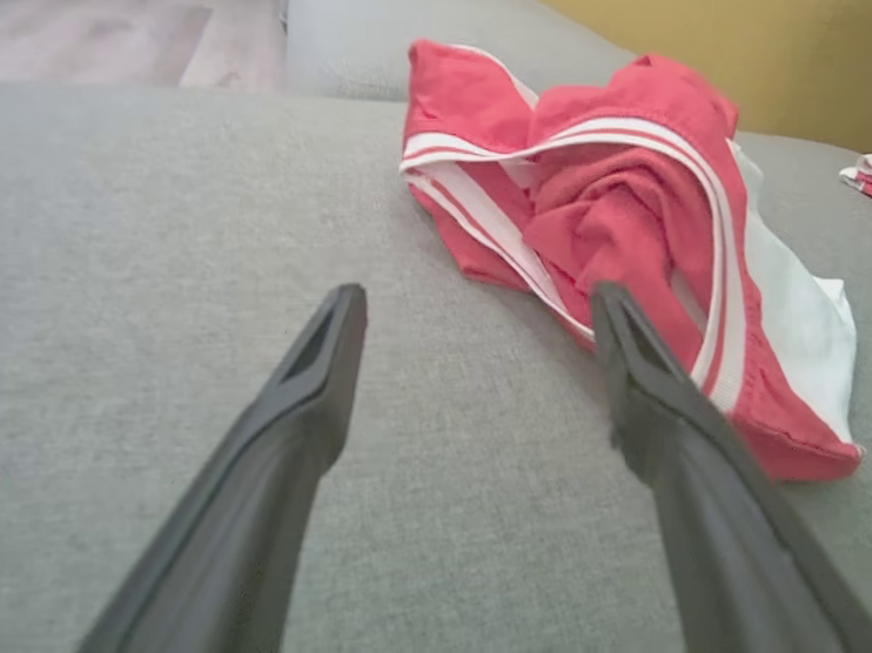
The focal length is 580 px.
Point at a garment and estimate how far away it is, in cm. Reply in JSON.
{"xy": [587, 184], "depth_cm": 22.3}
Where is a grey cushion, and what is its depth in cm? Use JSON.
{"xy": [373, 2], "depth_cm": 85.7}
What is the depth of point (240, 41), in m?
1.830
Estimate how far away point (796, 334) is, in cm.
24.2
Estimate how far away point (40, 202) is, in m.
0.244
